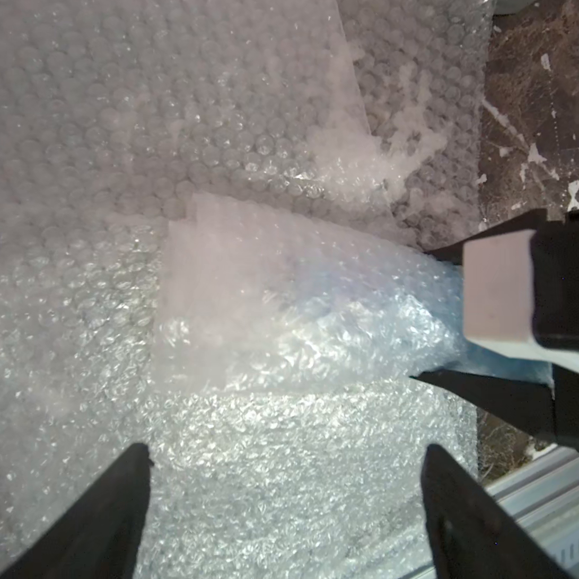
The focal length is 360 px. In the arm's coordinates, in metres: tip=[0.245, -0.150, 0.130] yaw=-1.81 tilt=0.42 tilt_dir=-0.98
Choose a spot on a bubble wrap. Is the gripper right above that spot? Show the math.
Bubble wrap: pixel (25, 91)
Spot straight below the gripper: (226, 319)
Offset right in the image ≈ -0.088 m
Offset up in the image ≈ 0.109 m
Image right, in the arm's axes = (cos(yaw), sin(yaw)) = (cos(-1.81), sin(-1.81)) = (-0.237, -0.972)
Image up, in the arm's axes = (-sin(yaw), cos(yaw)) = (0.972, -0.237)
Move = offset right × image right + offset up × image up = -0.088 × (-0.237, -0.972) + 0.109 × (0.972, -0.237) = (0.127, 0.060) m
Target = tip + move = (0.245, -0.150) + (0.127, 0.060) = (0.372, -0.090) m
Distance to move = √(0.127² + 0.060²) = 0.140 m
Lined up (within 0.02 m)? 0.140 ≥ 0.02, so no
